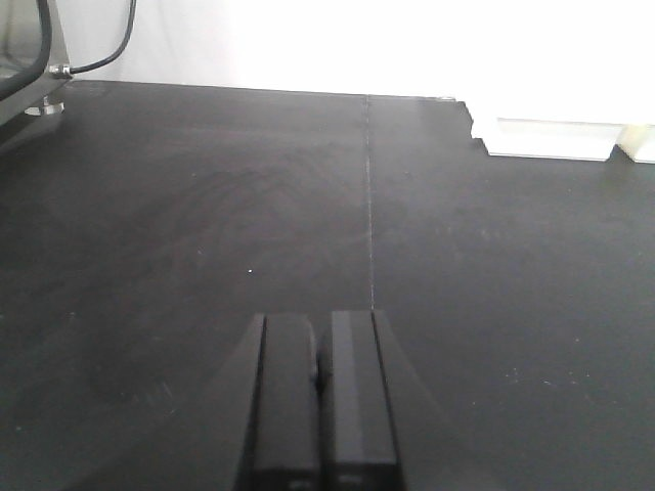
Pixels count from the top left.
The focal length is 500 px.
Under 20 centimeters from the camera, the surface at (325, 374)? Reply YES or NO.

YES

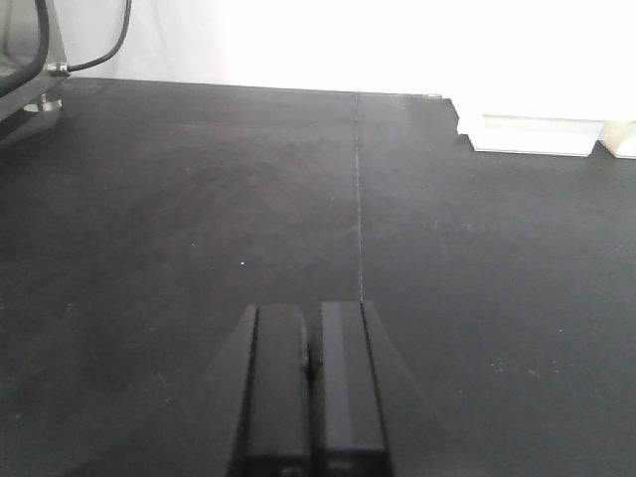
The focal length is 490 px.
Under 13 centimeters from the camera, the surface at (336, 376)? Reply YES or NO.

YES

